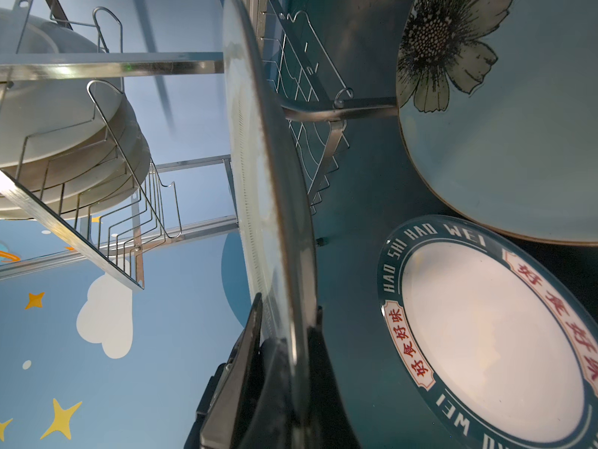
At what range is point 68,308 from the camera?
0.776m

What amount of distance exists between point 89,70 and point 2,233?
83.9 centimetres

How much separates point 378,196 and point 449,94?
0.433ft

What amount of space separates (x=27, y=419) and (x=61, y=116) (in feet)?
2.891

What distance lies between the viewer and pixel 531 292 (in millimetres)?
174

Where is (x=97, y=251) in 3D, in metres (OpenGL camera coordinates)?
(-0.213, -0.026, -0.259)

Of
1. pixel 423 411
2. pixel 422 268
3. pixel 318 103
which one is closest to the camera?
pixel 318 103

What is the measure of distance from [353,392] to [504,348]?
378mm

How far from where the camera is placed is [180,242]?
0.959m

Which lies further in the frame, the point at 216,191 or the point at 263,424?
the point at 216,191

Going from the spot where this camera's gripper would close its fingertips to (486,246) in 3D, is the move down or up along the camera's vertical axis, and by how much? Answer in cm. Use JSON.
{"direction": "up", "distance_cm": 3.2}

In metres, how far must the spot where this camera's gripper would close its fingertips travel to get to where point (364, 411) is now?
0.481

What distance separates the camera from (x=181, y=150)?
660mm

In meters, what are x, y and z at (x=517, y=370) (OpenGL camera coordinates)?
(0.160, -0.099, -0.197)

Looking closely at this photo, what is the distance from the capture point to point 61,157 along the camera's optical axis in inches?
7.81

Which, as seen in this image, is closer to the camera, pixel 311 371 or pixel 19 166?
pixel 311 371

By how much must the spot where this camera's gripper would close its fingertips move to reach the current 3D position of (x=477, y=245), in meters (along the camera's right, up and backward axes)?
(0.138, 0.031, -0.101)

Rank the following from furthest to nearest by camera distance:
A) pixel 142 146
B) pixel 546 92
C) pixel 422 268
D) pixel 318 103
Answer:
pixel 142 146
pixel 422 268
pixel 318 103
pixel 546 92

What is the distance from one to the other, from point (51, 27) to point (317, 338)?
0.358m

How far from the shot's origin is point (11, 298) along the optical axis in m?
0.745

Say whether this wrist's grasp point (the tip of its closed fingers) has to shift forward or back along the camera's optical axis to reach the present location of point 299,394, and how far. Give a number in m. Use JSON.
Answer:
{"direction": "back", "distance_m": 0.025}

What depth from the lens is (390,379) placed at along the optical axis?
0.376 meters

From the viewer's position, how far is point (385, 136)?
0.919ft

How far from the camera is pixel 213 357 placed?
83.0 centimetres

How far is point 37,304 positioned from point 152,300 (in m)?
0.322

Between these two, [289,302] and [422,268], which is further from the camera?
[422,268]

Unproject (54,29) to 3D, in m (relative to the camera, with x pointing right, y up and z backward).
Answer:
(-0.241, 0.178, -0.228)
